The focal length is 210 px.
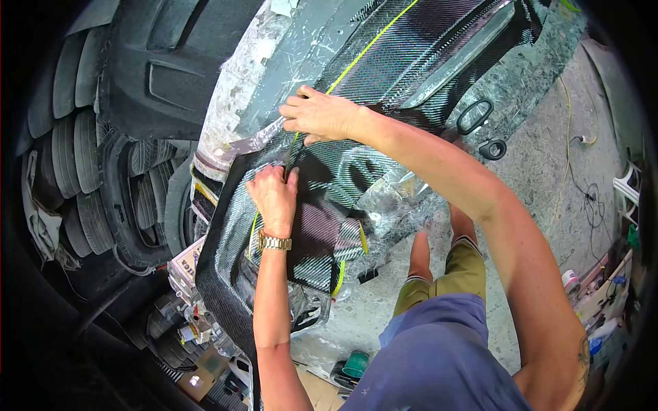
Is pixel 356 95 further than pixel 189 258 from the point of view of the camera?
No

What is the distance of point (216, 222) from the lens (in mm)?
435

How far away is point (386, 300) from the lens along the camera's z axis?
4.976ft

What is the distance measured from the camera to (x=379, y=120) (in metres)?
0.27

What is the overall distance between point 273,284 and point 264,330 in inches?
3.34

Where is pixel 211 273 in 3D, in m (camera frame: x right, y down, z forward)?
(-0.354, 0.169, 0.523)

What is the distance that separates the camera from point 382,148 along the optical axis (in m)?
0.27

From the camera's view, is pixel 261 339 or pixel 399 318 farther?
pixel 399 318

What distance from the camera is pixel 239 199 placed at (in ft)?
1.42

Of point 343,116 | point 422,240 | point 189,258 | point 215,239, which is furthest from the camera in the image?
point 422,240

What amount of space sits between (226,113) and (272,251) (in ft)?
1.42

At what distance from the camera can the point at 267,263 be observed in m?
0.34

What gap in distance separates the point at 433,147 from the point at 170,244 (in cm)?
207.6

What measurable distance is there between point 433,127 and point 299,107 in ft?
0.77

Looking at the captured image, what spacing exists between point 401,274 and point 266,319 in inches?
49.52

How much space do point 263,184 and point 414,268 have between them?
715 millimetres

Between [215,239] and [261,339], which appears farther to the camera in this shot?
[215,239]

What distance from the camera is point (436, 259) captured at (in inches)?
48.74

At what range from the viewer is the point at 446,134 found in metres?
0.33

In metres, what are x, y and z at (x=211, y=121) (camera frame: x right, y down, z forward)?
(-0.383, -0.295, 0.537)

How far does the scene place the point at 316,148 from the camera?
1.356 ft

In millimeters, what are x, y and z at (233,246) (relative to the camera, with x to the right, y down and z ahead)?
(-258, 82, 498)

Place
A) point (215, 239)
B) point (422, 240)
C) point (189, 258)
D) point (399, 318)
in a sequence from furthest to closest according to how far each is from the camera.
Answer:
1. point (422, 240)
2. point (189, 258)
3. point (399, 318)
4. point (215, 239)
